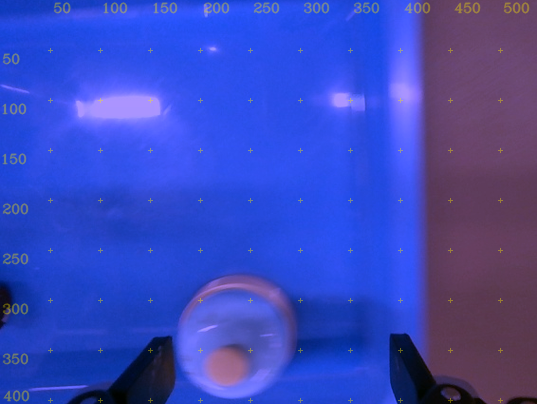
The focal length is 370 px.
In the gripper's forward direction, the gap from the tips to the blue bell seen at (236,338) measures 19 millimetres.
